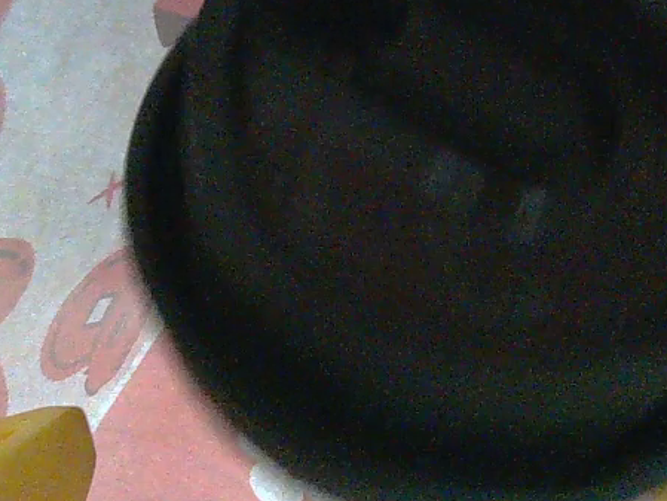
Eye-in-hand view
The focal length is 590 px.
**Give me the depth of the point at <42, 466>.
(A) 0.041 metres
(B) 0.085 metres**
(B)

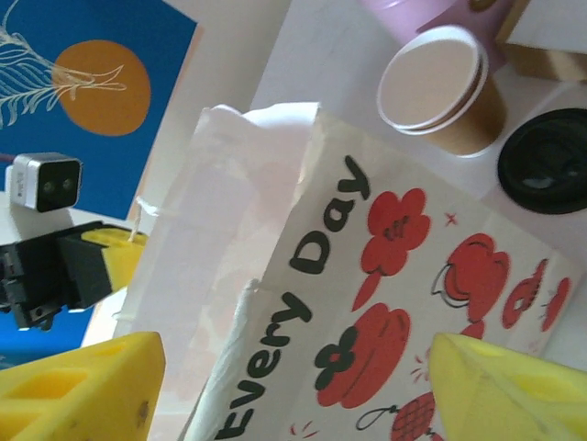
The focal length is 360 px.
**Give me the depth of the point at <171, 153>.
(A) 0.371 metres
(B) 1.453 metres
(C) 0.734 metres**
(C)

